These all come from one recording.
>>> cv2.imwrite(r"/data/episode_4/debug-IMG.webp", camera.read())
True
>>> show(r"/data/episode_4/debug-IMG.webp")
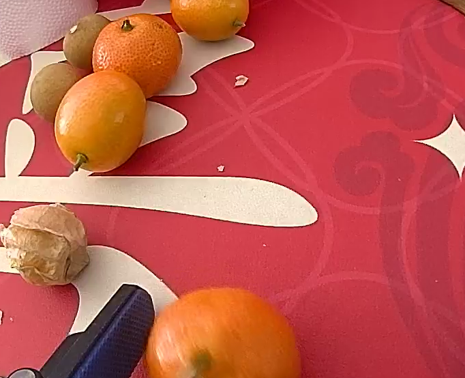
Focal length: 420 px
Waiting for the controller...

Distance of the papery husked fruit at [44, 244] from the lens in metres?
0.116 meters
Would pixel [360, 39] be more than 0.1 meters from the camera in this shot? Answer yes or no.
yes
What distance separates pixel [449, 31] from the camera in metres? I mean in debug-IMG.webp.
0.169 meters
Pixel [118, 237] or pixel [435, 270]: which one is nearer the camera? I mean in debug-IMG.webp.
pixel [435, 270]
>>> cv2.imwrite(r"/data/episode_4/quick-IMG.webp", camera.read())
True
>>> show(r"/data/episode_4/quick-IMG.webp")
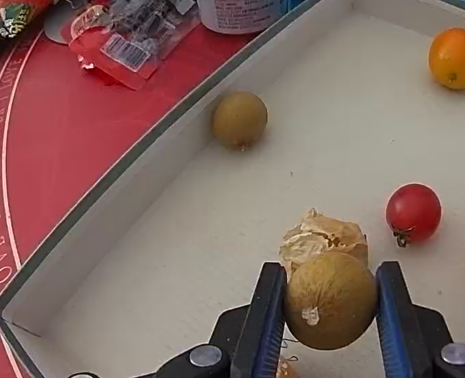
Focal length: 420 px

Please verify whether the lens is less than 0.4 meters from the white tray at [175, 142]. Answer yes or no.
yes
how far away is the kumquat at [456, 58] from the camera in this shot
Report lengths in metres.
0.193 meters
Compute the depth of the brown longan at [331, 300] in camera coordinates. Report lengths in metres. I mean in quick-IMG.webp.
0.101 meters
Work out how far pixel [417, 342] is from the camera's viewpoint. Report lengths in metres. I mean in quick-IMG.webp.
0.079 meters
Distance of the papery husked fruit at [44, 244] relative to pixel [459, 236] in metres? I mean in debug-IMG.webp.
0.126 meters
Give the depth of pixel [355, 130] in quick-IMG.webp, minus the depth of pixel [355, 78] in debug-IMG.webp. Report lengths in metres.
0.046 meters
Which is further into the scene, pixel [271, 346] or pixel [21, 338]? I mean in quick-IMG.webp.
pixel [21, 338]
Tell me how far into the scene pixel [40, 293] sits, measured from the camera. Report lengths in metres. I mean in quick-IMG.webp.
0.162 meters
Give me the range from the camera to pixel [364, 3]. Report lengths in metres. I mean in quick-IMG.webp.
0.260 meters
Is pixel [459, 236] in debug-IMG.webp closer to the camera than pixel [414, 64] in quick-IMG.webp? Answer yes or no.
yes
